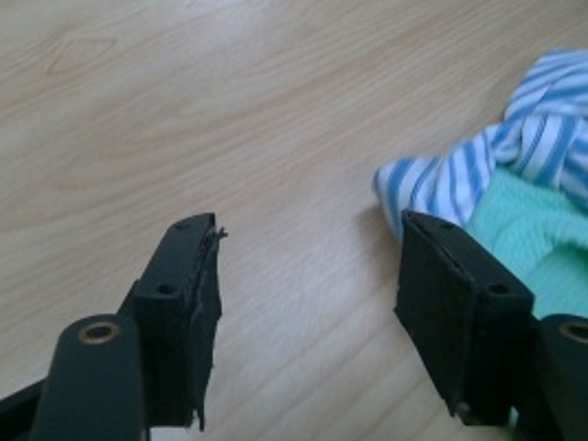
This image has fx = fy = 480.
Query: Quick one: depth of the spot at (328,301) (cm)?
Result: Approximately 15.8 cm
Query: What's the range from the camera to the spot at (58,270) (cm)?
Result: Approximately 15.4 cm
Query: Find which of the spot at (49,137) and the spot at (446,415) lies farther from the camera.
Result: The spot at (49,137)
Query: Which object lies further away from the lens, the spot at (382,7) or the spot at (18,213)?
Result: The spot at (382,7)
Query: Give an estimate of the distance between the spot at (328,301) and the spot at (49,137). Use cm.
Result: Approximately 12.2 cm
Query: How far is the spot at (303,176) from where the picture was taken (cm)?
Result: Approximately 17.9 cm
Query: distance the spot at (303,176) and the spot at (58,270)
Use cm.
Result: Approximately 9.2 cm
